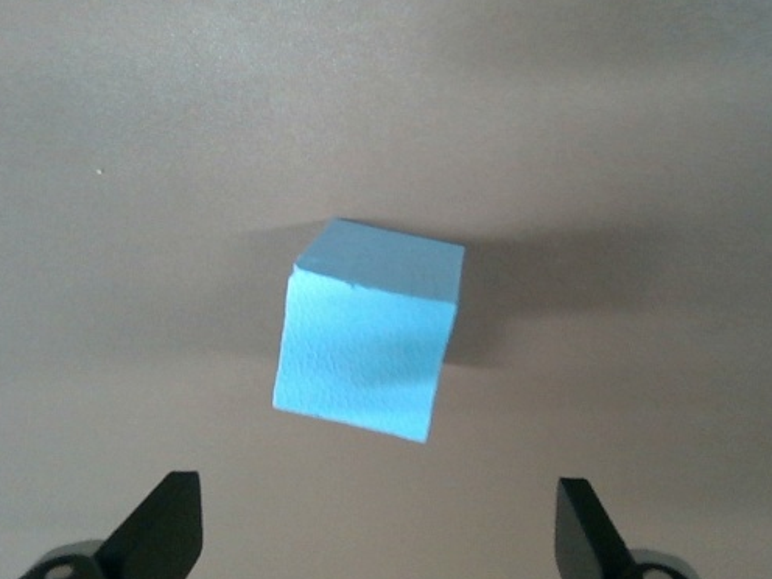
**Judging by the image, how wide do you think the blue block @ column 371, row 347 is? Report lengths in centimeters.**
5.7 centimeters

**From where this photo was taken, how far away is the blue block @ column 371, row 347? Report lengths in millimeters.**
213 millimeters

